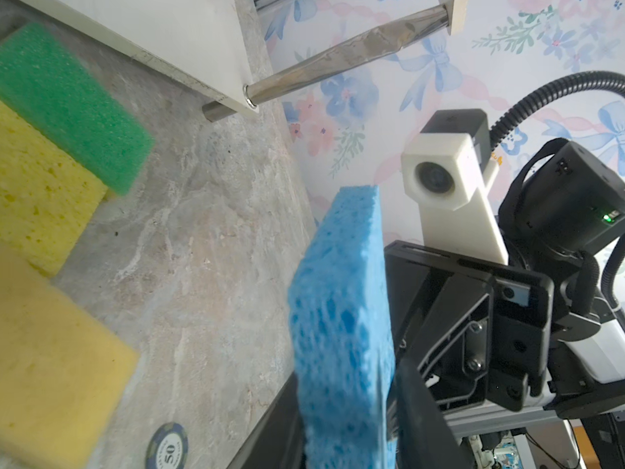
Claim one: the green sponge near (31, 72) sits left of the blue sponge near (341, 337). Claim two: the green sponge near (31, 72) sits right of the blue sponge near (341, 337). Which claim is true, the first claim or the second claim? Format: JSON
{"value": "the first claim"}
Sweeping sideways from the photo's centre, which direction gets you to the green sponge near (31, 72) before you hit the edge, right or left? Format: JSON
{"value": "left"}
